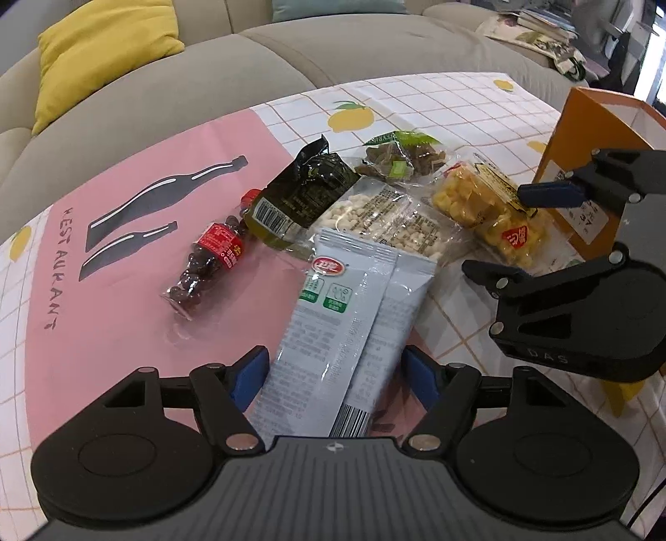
(1) Which of the point at (500, 375) and the point at (431, 213) is the camera farther from?
Solution: point at (431, 213)
(2) Compute the depth of the point at (203, 133) in camera coordinates. [centimeters] Leave out the unit.
Solution: 31.0
(3) Estimate depth: the tape at pixel (356, 459). [centimeters] Leave out the unit.
Solution: Tape not visible.
(4) please estimate depth for the grey packet at pixel (333, 333)
[centimeters] Leave out the unit.
Solution: 14.7
